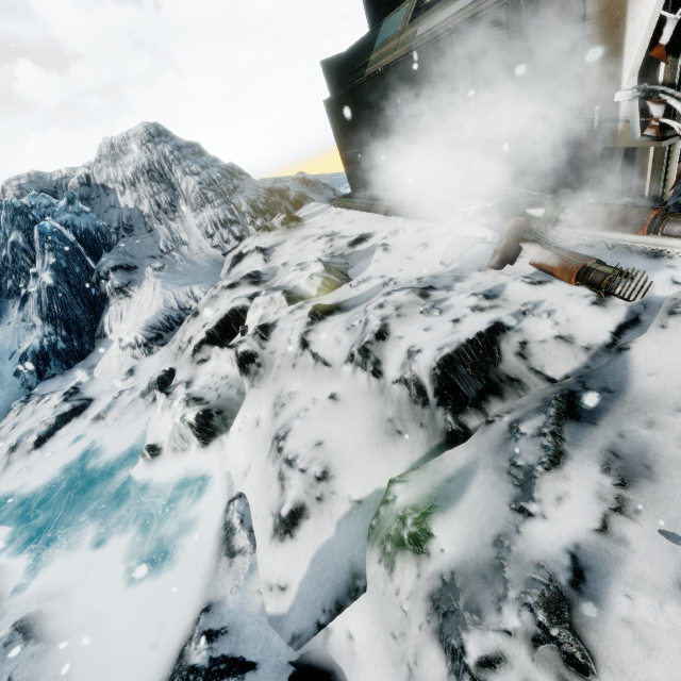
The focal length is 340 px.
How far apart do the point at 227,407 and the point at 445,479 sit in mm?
3773

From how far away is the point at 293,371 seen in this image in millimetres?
4926

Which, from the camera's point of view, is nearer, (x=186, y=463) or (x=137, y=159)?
(x=186, y=463)

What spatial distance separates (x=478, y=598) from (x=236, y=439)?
3.84 m

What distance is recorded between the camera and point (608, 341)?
325 cm

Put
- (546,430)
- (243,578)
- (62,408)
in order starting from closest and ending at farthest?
(546,430) < (243,578) < (62,408)

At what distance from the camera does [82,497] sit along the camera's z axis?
5.79 metres

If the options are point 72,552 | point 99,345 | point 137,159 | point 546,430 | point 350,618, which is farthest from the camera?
point 137,159

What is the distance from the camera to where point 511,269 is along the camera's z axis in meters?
4.52

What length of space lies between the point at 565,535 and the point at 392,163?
875 centimetres

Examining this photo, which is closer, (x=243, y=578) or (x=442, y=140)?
(x=243, y=578)

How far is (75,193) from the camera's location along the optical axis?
46.7 feet

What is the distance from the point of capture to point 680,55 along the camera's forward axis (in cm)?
344

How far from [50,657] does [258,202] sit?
501 inches

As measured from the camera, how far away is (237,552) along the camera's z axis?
11.8 ft

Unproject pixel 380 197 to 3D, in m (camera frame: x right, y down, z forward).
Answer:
(1.11, -3.99, 9.50)

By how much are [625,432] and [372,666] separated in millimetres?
2517

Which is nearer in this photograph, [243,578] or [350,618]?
[350,618]

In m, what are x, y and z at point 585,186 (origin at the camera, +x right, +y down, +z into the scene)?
(3.31, -2.07, 4.59)

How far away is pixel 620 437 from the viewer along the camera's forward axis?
8.06ft

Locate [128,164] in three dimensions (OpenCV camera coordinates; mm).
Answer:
(-8300, -6885, 13312)

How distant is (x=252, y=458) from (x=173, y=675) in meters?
2.08

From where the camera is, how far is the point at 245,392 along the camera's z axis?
18.4ft
